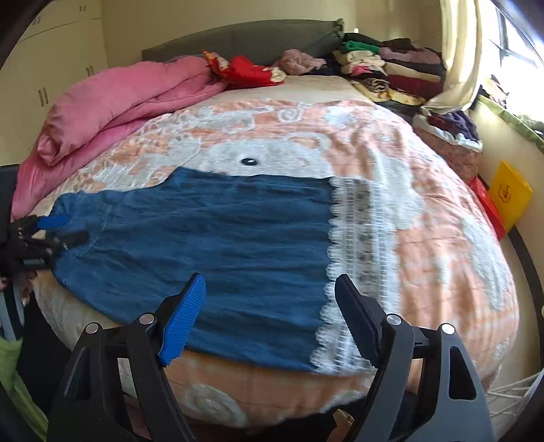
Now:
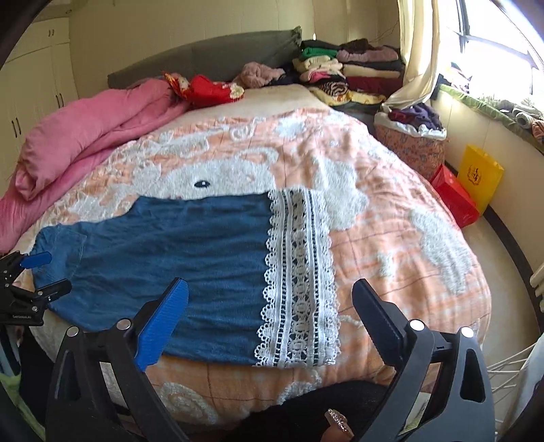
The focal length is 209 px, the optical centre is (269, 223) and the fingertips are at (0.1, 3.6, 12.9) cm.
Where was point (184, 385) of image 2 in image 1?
[217, 387]
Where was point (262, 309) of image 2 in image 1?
[322, 308]
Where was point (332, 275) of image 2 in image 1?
[397, 276]
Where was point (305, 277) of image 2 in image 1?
[372, 276]
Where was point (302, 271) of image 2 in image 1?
[369, 269]
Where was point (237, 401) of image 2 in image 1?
[277, 408]
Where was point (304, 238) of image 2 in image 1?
[371, 233]
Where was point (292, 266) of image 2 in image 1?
[357, 262]
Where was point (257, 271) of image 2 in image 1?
[319, 264]
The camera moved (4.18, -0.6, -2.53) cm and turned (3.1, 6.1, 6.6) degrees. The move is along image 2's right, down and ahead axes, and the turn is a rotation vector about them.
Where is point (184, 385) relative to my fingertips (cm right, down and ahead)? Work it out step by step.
Same point in image 1: (217, 387)
Lens distortion: too large to triangulate
Depth by eye ≈ 14.6 cm
Right of the camera ≈ -8.3 cm
Down from the camera ≈ 15.8 cm
Offset = (right, down, depth) − fingertips = (-8.3, 15.8, 14.6) − (0.1, 3.6, 12.9) = (-8.4, 12.2, 1.7) cm
Is that point where the fingertips would close? no
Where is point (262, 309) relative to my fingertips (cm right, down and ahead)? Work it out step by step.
Same point in image 1: (322, 308)
Lens distortion: too large to triangulate
Depth by eye ≈ 17.8 cm
Right of the camera ≈ -0.6 cm
Down from the camera ≈ 7.8 cm
Offset = (right, down, depth) − fingertips = (-0.6, 7.8, 17.8) − (0.1, 3.6, 12.9) = (-0.7, 4.2, 4.9) cm
Is that point where the fingertips would close? no
